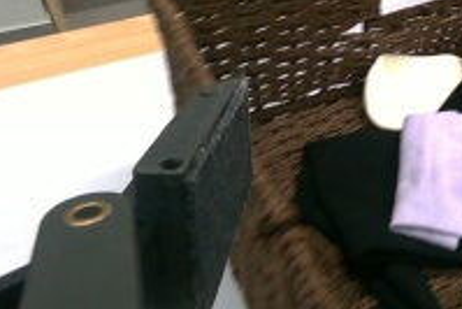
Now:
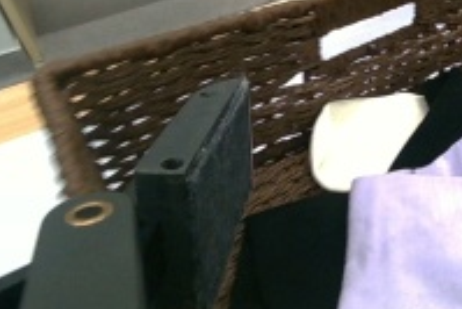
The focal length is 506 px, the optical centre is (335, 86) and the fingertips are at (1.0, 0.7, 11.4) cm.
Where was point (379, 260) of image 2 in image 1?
[430, 181]
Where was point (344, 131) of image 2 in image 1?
[396, 80]
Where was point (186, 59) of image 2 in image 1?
out of view
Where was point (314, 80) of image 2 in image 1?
[372, 31]
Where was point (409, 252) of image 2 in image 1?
[456, 177]
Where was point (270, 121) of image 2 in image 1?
[330, 65]
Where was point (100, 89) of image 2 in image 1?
[197, 9]
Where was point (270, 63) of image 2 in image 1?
[337, 10]
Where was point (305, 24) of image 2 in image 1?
out of view
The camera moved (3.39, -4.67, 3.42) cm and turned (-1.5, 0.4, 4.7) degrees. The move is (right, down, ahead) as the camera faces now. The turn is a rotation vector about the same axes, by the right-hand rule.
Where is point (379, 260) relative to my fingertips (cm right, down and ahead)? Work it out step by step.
In image 1: (430, 181)
Lens distortion: small
Corrected for the turn = (430, 181) rotated by (1.5, -0.4, -4.7) degrees = (433, 159)
Shift in y = 159 - 260 = -101 px
Pixels from centre = 159 - 86 = 73 px
Depth = (focal length * move down - pixels from centre * move ahead) / shift = (506 * (-4.67) - 73 * 3.42) / (-101) = (-2363.02 - 249.66) / (-101) = -2612.68 / (-101) = 25.9 cm
Right of the camera = (x - centre x) * depth / focal length = (379 - 335) * 25.9 / 506 = 2.3 cm
Down from the camera = (y - centre y) * depth / focal length = (260 - 86) * 25.9 / 506 = 8.9 cm
From the fingertips = (right, down, depth) - fingertips = (2.3, 8.9, 25.9) - (1.0, 0.7, 11.4) = (1.3, 8.2, 14.5) cm
Is that point where the fingertips would close? no
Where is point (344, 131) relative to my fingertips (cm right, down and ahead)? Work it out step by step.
In image 1: (396, 80)
Lens distortion: small
Corrected for the turn = (396, 80) rotated by (1.5, -0.4, -4.7) degrees = (391, 62)
Shift in y = 62 - 131 = -69 px
Pixels from centre = 62 - 86 = -24 px
Depth = (focal length * move down - pixels from centre * move ahead) / shift = (506 * (-4.67) - (-24) * 3.42) / (-69) = (-2363.02 - (-82.08)) / (-69) = -2280.94 / (-69) = 33.1 cm
Right of the camera = (x - centre x) * depth / focal length = (344 - 335) * 33.1 / 506 = 0.6 cm
Down from the camera = (y - centre y) * depth / focal length = (131 - 86) * 33.1 / 506 = 2.9 cm
From the fingertips = (right, down, depth) - fingertips = (0.6, 2.9, 33.1) - (1.0, 0.7, 11.4) = (-0.4, 2.2, 21.7) cm
Is that point where the fingertips would close? no
